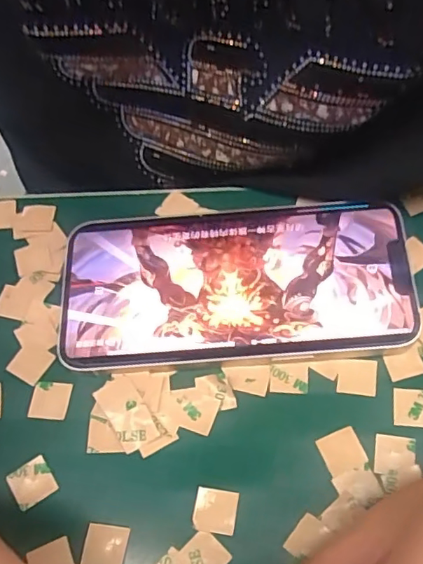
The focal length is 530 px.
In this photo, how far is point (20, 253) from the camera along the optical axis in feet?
0.816

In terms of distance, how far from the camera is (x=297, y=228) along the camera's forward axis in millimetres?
232

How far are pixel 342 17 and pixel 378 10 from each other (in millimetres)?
13

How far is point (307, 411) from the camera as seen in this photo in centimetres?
19.8

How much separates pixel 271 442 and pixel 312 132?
0.125 meters

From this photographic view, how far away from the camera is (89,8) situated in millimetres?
224

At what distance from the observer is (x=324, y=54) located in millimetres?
203

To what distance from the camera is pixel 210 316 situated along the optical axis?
21.5 centimetres

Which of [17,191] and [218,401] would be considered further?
[17,191]

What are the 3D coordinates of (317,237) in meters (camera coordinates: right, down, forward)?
(0.046, -0.018, 0.228)

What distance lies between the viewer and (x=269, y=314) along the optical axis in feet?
0.694

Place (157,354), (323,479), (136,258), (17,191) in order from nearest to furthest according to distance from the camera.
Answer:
(323,479) < (157,354) < (136,258) < (17,191)

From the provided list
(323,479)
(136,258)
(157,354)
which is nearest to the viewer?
(323,479)

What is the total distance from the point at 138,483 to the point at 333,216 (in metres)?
0.137

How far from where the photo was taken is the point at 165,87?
9.95 inches

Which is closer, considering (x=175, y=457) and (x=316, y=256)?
(x=175, y=457)

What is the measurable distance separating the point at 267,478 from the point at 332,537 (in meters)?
0.031

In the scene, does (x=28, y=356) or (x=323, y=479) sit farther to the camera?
(x=28, y=356)

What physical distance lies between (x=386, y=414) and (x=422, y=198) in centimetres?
10.6

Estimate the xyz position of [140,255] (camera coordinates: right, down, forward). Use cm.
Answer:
(-3.0, -0.9, 23.4)

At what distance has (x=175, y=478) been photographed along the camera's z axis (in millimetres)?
191

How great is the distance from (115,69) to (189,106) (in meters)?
0.034

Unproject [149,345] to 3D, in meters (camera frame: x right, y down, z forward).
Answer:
(-0.024, 0.027, 0.212)
